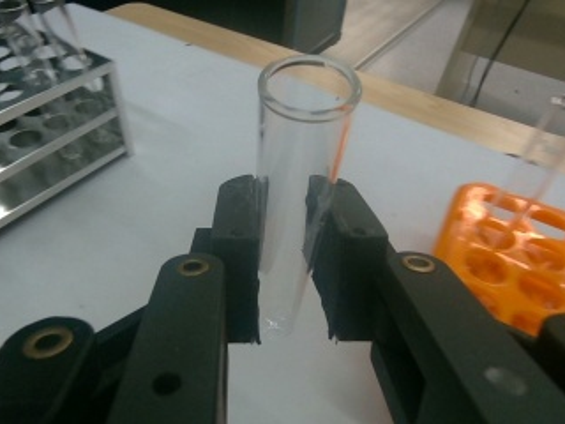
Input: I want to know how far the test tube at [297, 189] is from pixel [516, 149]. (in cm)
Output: 36.7
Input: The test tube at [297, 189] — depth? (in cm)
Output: 7.4
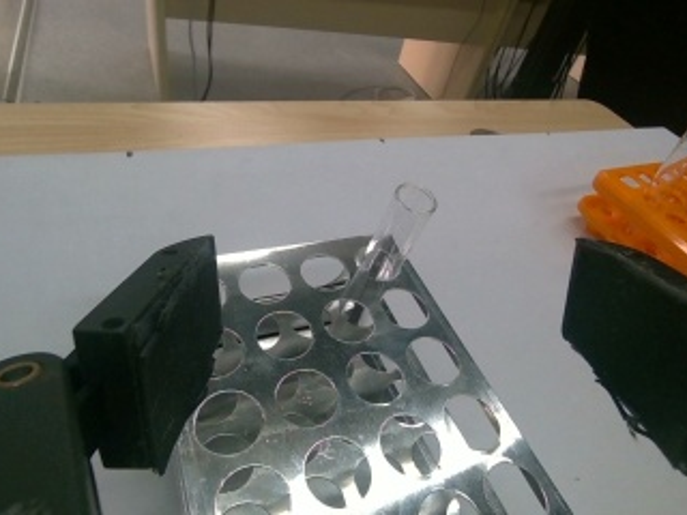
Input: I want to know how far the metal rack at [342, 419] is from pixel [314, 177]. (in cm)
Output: 23.4
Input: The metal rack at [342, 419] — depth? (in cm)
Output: 13.7
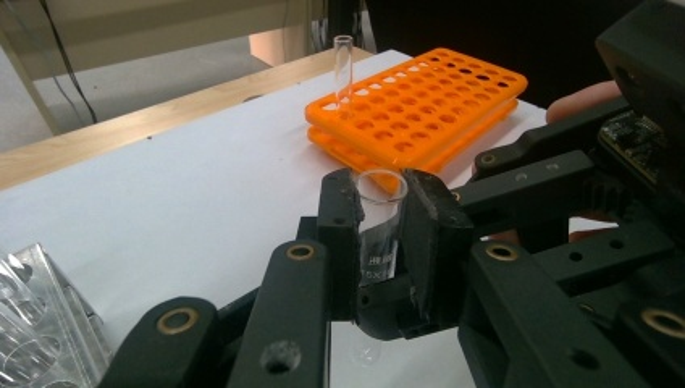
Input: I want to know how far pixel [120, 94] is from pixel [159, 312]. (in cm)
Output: 216.4
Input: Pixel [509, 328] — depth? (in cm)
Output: 5.6
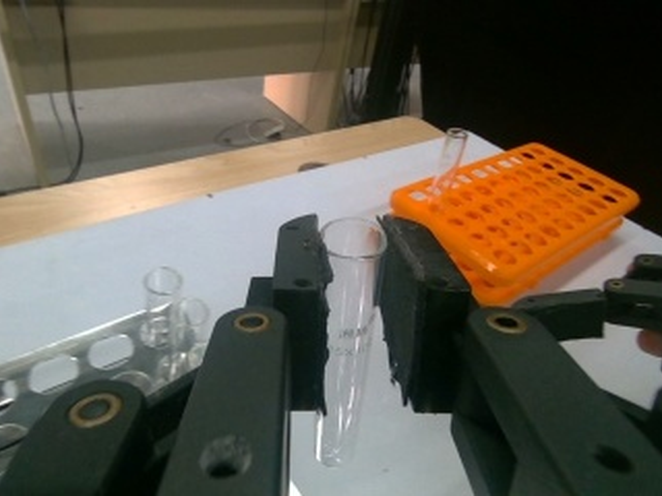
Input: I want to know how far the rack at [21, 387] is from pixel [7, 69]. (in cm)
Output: 142.9
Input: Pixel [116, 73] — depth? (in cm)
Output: 133.9
